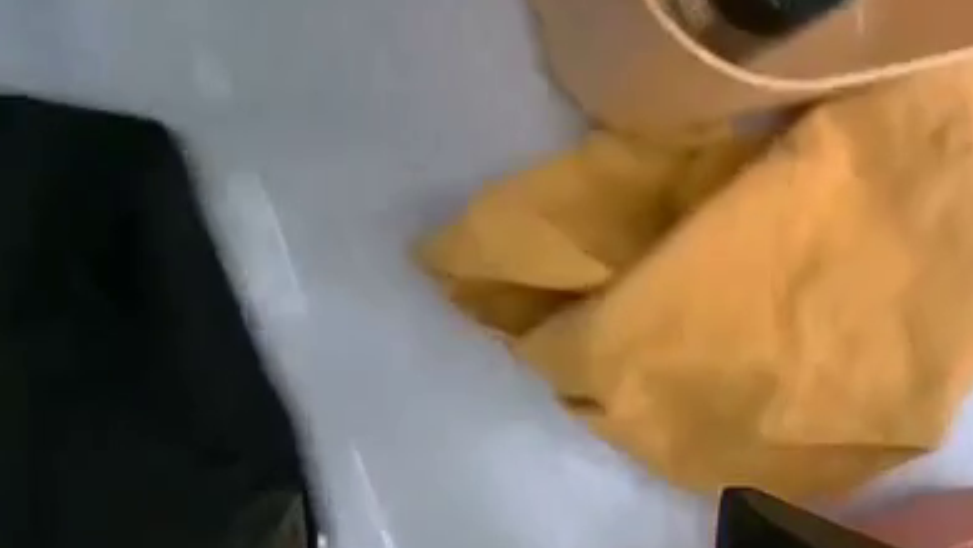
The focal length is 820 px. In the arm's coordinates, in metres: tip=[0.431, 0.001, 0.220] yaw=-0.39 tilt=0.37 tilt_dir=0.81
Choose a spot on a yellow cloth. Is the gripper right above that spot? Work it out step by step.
Yellow cloth: pixel (759, 294)
Where the gripper would land: (397, 420)
Gap right in the image ≈ 0.137 m
Gap up in the image ≈ 0.050 m
Image right, in the arm's axes = (cos(yaw), sin(yaw)) = (cos(-0.39), sin(-0.39)) = (0.925, -0.380)
Image up, in the arm's axes = (-sin(yaw), cos(yaw)) = (0.380, 0.925)
Move = gap right × image right + gap up × image up = 0.137 × (0.925, -0.380) + 0.050 × (0.380, 0.925) = (0.146, -0.006) m
Target = tip + move = (0.431, 0.001) + (0.146, -0.006) = (0.577, -0.005) m
Distance to move = √(0.146² + (-0.006)²) = 0.146 m
Lined up (within 0.02 m)? 0.146 ≥ 0.02, so no
